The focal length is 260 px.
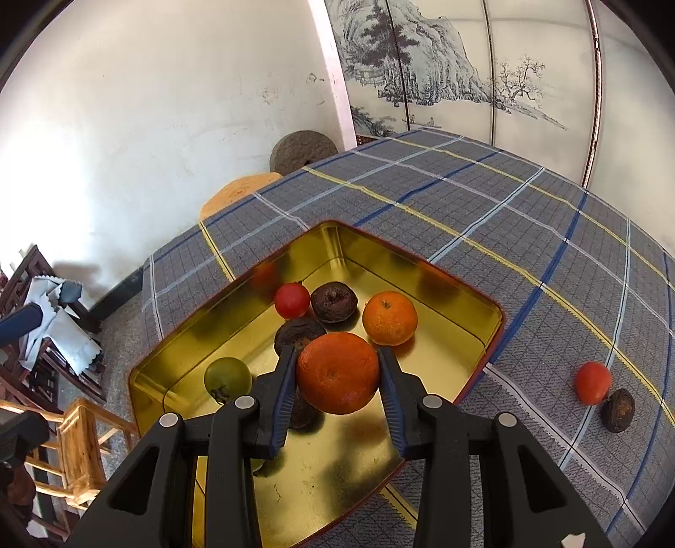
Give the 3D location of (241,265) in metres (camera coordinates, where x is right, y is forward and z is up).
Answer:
(-0.113, 0.296, 0.025)

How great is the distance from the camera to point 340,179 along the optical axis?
0.40 meters

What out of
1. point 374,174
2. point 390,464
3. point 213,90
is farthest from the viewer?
point 213,90

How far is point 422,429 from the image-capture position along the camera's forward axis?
7.0 centimetres

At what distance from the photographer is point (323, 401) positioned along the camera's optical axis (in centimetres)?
10.2

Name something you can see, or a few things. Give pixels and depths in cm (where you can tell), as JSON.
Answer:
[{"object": "red fruit", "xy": [593, 382]}, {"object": "dark fruit", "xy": [618, 410]}, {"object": "gold tin tray", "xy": [426, 270], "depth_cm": 17.7}]

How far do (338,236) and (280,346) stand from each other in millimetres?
114

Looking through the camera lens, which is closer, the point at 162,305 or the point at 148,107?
the point at 162,305

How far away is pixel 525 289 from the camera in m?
0.20

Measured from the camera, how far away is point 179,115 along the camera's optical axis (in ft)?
3.28

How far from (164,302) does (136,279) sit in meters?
1.57

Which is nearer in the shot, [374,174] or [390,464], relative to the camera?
[390,464]

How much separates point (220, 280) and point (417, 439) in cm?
27.8

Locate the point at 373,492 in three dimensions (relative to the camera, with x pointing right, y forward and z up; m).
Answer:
(0.018, 0.093, -0.096)

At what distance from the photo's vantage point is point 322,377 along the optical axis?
0.10 metres

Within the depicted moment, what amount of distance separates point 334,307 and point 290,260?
6.2 centimetres

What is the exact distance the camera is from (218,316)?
204 mm

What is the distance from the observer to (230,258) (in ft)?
1.01
